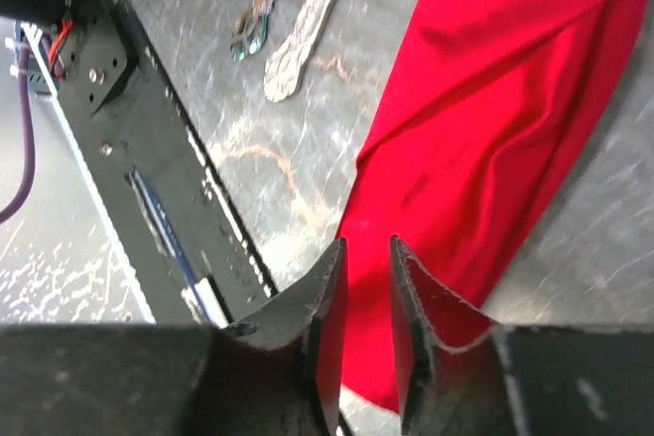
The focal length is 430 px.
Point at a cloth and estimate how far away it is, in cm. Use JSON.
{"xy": [519, 42], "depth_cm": 16.2}
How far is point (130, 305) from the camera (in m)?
0.333
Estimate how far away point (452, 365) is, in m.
0.046
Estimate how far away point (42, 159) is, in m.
0.382
